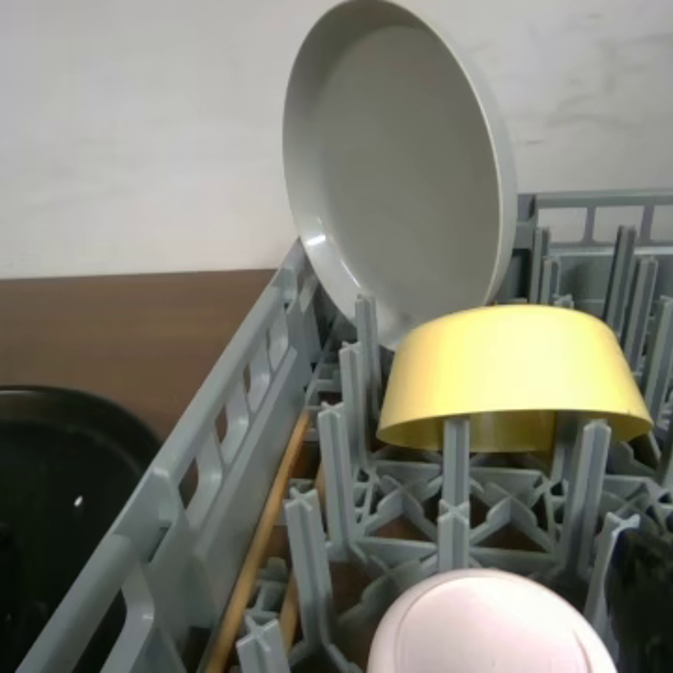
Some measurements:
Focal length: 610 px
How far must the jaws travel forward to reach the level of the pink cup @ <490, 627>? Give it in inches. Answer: 1.2 in.
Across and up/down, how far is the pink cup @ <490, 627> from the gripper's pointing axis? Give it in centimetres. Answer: It's 4.3 cm to the right and 5.3 cm down.
